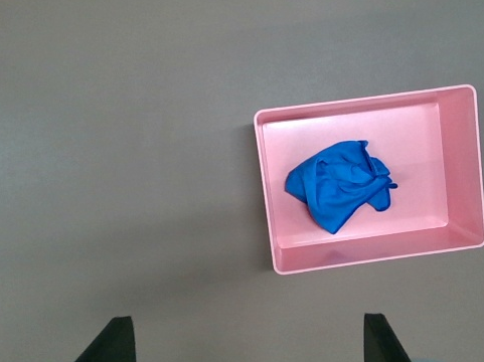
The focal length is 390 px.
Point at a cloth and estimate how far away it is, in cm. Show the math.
Pixel: (338, 179)
Opposite edges: (308, 207), (382, 163)
Size in pixels = √((382 − 308)² + (207 − 163)²) = 86 px
Actual size ≈ 14.3 cm
Depth = focal length × actual size / size in pixels = 390 × 14.3 / 86 = 64.8 cm
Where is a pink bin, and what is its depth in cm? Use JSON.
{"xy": [421, 133], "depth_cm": 65.8}
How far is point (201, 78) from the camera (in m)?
0.640
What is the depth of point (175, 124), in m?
0.647
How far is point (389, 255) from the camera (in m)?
0.608
